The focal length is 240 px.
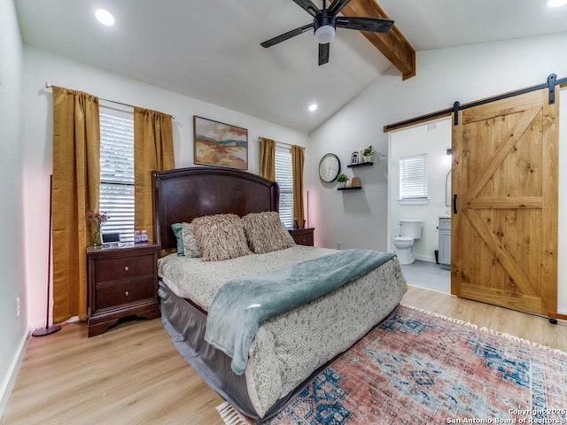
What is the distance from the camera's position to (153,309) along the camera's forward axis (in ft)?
8.21

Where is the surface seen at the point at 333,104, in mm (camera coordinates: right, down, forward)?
(873, -1878, 4203)

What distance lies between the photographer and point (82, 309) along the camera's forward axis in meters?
2.34

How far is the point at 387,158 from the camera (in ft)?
12.2

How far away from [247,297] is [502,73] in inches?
143

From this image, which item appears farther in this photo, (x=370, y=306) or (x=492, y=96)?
(x=492, y=96)

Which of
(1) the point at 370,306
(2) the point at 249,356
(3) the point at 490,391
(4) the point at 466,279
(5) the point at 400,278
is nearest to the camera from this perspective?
(2) the point at 249,356

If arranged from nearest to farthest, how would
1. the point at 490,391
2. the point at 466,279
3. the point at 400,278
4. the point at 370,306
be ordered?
the point at 490,391
the point at 370,306
the point at 400,278
the point at 466,279

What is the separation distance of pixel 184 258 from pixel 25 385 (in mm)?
1295

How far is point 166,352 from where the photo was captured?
1.95 metres

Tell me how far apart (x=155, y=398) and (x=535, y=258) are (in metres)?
3.65

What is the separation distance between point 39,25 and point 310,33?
2539 mm

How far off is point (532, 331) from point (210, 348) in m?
2.84

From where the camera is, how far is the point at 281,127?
14.4 feet

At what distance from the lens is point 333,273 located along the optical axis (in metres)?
1.75

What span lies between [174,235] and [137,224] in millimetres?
411

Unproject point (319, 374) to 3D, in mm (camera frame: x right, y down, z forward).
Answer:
(244, 1098, 1637)

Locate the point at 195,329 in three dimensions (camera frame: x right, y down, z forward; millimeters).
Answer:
(-696, 927, 1903)

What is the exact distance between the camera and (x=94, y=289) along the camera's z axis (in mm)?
2193

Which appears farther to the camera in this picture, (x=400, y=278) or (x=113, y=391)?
(x=400, y=278)

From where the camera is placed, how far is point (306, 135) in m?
4.88

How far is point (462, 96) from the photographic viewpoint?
3.00 meters

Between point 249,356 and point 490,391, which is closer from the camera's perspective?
point 249,356
